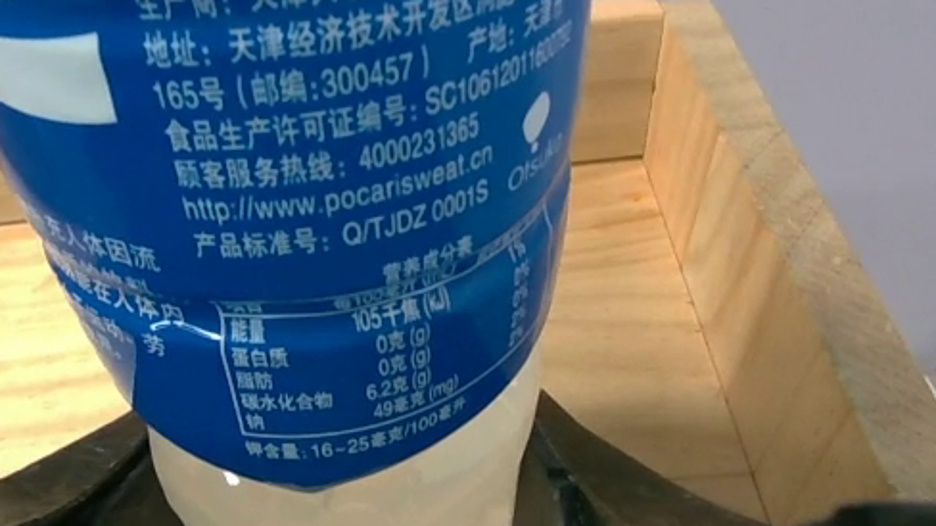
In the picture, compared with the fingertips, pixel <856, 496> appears lower.
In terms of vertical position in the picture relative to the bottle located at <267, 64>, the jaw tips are further down.
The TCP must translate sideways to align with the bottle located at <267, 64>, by 3 mm to the left.
